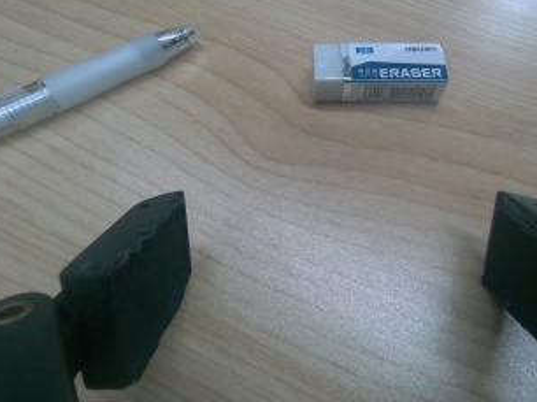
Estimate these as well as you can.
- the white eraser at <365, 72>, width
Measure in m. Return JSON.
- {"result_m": 0.019}
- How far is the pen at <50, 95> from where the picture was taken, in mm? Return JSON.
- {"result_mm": 122}
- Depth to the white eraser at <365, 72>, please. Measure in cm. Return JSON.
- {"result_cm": 12.3}
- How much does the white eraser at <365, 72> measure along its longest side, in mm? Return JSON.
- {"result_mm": 43}
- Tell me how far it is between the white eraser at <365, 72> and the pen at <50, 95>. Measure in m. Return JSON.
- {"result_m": 0.102}
